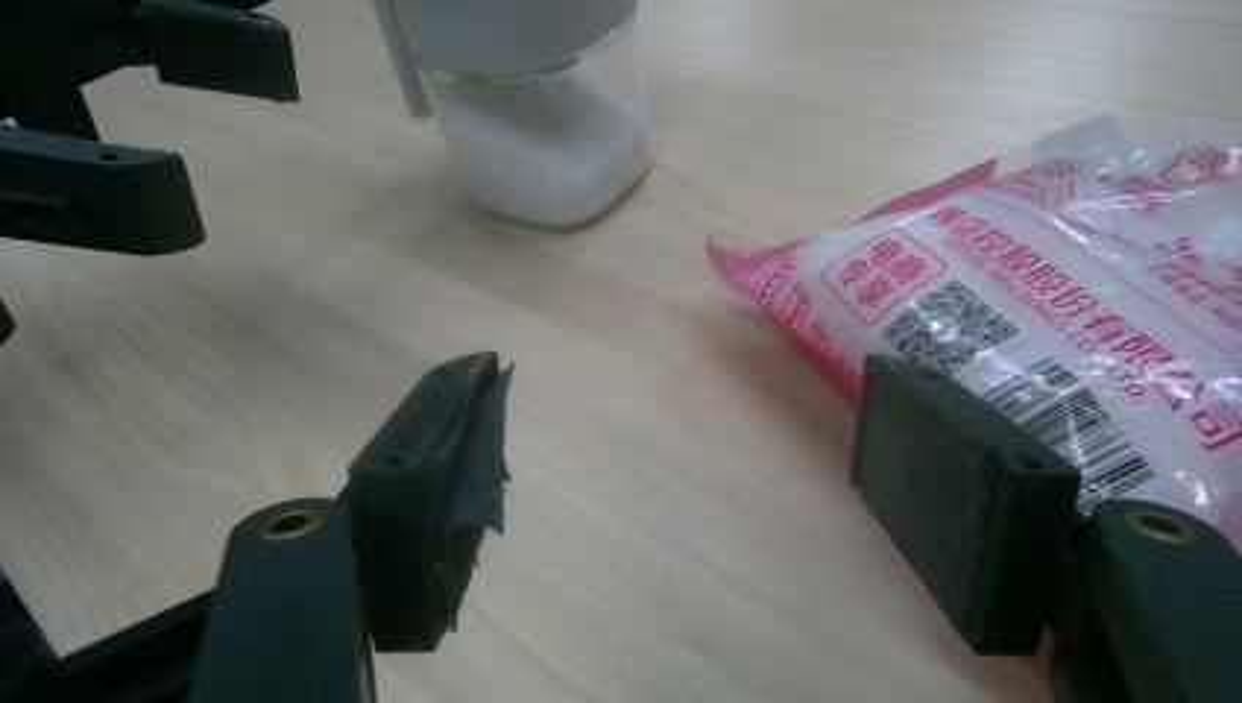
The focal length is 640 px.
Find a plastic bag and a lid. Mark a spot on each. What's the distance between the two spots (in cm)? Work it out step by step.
Plastic bag: pixel (1050, 285), depth: about 14.1 cm
Lid: pixel (484, 36), depth: about 20.2 cm
Difference across the image: about 16.3 cm
Depth difference = 20.2 - 14.1 = 6.1 cm
Distance = sqrt(difference across the image^2 + depth difference^2) = sqrt(16.3^2 + 6.1^2) = 17.4 cm
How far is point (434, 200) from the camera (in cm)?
29.2
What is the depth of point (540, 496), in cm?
18.2
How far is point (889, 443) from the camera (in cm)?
9.2
